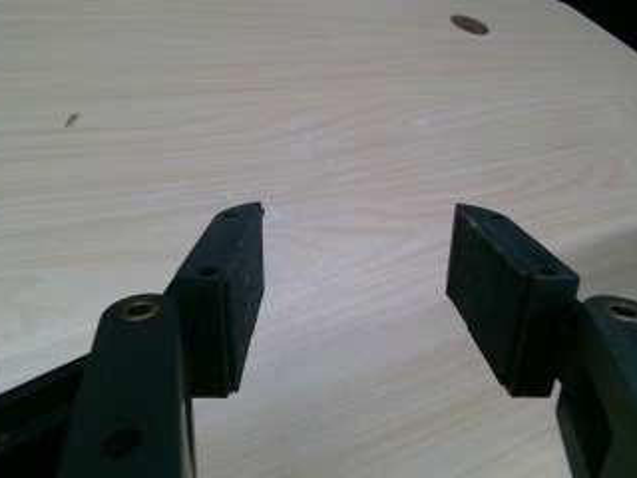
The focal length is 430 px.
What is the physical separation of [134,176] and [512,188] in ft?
0.894

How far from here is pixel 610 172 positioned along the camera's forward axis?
1.228 feet

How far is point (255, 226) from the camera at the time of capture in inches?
4.14

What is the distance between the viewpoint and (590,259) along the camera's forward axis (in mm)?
300

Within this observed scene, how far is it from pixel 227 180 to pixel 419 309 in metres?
0.145

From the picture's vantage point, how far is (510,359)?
0.085 meters

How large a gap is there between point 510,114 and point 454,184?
0.137 meters

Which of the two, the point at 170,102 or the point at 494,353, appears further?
the point at 170,102

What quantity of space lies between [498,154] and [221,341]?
33.8cm

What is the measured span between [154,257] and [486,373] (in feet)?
0.622

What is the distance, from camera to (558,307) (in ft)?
0.258

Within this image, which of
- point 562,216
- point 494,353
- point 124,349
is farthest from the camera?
point 562,216

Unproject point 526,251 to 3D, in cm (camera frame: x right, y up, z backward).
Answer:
(4.2, -0.3, -8.6)

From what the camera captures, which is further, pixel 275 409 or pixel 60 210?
pixel 60 210

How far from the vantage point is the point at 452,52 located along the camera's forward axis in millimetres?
462

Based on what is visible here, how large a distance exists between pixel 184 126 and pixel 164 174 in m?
0.049

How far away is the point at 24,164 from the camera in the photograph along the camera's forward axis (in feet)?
0.849

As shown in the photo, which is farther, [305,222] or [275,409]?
[305,222]

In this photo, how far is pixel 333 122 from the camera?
0.342 m

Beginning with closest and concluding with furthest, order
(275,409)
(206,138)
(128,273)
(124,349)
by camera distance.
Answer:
(124,349), (275,409), (128,273), (206,138)

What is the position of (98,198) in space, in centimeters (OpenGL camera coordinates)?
(-12.8, 2.4, -25.4)

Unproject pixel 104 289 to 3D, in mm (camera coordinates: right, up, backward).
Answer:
(-107, -26, -219)

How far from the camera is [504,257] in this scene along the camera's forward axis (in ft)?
0.280
